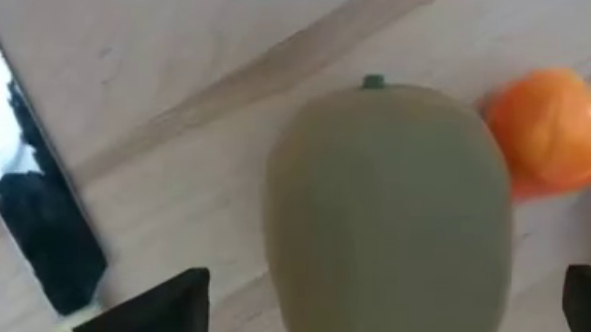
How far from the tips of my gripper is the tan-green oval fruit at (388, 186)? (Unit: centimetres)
Around 3cm.
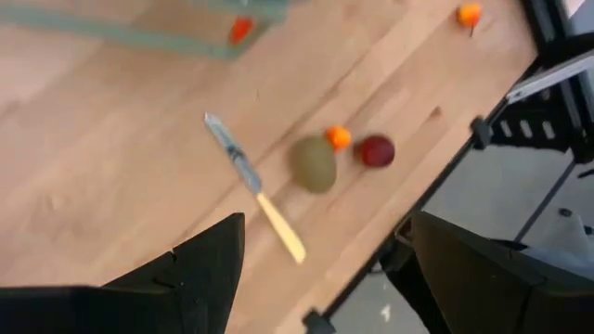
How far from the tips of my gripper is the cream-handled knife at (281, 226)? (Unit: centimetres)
Around 27cm.
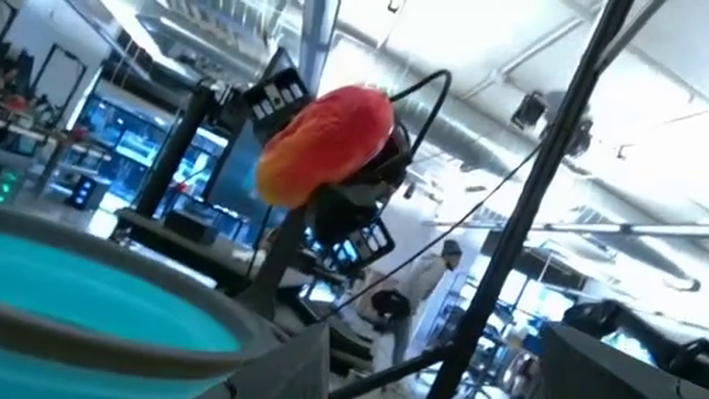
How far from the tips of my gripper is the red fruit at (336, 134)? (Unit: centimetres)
Around 21cm.
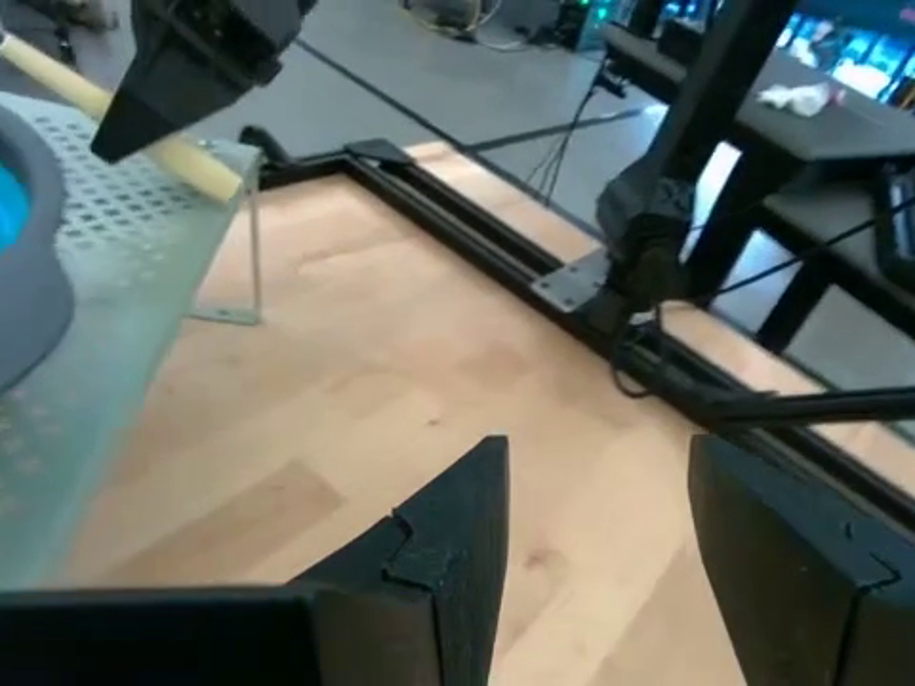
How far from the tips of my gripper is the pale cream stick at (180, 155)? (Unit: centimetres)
Around 34cm.
